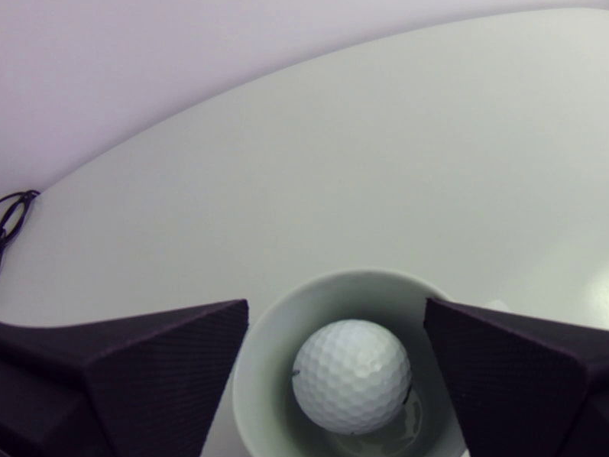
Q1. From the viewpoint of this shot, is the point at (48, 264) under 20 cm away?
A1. No

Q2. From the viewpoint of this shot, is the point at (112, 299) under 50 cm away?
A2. Yes

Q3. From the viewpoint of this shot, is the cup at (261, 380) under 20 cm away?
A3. Yes

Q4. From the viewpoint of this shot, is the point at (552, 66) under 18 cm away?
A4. No

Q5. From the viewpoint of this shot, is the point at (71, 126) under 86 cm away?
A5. Yes

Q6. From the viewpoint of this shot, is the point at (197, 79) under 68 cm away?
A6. Yes

